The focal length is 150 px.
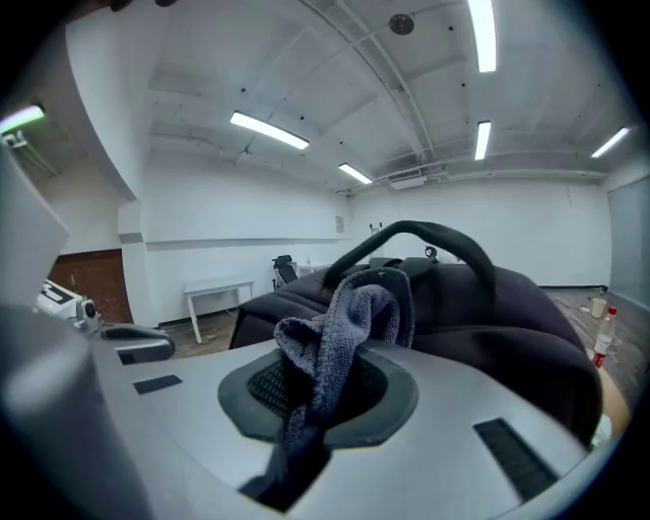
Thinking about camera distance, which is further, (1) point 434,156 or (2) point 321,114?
(1) point 434,156

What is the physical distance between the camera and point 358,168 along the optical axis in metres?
3.87

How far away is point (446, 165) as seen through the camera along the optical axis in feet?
9.17

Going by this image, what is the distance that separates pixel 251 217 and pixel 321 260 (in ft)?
7.68

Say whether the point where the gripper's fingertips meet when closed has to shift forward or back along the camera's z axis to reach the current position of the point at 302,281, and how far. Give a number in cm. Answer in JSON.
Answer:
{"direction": "forward", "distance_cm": 5.4}

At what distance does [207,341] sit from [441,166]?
18.952 ft

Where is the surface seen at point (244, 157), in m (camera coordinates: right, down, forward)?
(-1.610, -2.075, 2.670)

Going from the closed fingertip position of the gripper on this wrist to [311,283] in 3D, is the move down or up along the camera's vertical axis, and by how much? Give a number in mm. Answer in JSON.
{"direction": "up", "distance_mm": 26}

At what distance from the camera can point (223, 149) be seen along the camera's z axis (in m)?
2.26

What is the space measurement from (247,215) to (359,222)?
369.4 cm

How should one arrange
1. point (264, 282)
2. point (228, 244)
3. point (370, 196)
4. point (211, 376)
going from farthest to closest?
1. point (370, 196)
2. point (264, 282)
3. point (228, 244)
4. point (211, 376)

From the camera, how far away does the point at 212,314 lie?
2.63 m

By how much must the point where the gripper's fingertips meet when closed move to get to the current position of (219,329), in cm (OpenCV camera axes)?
(-166.6, 113.0, 201.6)

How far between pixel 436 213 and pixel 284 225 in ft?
13.10

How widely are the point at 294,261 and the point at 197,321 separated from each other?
2.54 m

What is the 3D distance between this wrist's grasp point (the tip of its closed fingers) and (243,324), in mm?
70

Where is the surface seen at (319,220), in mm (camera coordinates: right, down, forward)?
(-72, -1090, 4474)

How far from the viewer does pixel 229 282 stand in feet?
7.23

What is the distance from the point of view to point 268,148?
2.70m

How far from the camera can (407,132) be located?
90.86 inches

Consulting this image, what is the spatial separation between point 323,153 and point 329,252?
9.192 feet

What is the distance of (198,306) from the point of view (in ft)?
7.93

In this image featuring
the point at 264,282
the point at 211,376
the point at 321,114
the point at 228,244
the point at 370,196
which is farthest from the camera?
the point at 370,196

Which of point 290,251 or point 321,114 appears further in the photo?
point 290,251

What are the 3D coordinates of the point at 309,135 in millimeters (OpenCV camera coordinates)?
(-249, -2423, 2576)

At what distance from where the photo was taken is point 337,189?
4.67m
